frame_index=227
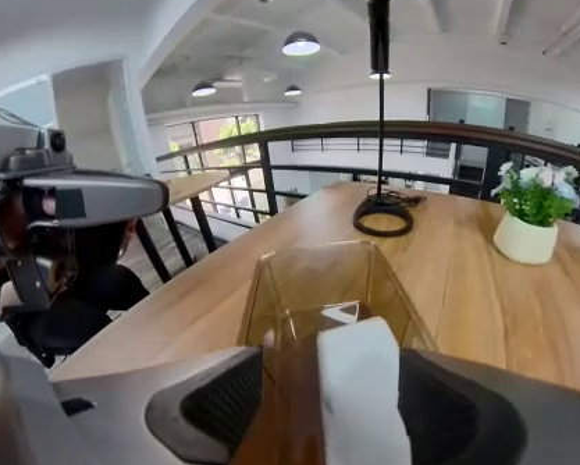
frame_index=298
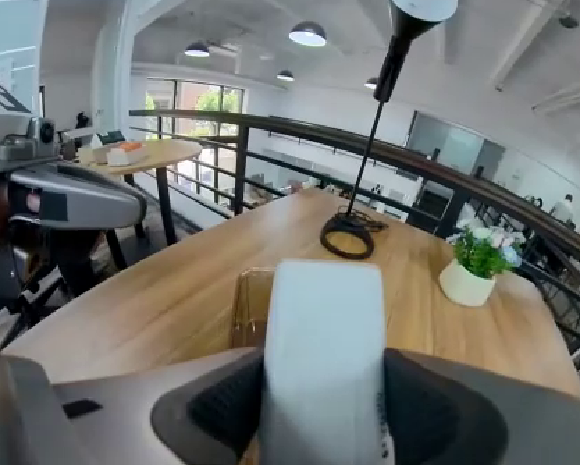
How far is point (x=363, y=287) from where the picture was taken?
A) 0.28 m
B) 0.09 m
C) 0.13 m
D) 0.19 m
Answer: B) 0.09 m
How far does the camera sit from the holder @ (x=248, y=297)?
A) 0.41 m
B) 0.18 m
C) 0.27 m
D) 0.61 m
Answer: C) 0.27 m
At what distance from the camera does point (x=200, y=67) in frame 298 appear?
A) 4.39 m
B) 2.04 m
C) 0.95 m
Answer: A) 4.39 m
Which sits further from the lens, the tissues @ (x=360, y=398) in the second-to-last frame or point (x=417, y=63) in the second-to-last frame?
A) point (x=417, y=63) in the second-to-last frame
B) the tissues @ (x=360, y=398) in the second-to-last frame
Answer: A) point (x=417, y=63) in the second-to-last frame
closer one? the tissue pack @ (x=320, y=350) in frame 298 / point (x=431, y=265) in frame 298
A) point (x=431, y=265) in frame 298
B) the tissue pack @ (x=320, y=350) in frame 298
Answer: B) the tissue pack @ (x=320, y=350) in frame 298
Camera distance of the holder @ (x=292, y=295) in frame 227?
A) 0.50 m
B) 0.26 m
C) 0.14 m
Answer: B) 0.26 m
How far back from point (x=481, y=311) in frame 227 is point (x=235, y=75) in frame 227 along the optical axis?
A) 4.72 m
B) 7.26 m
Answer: A) 4.72 m
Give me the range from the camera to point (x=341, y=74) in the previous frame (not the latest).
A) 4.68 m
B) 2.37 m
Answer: A) 4.68 m
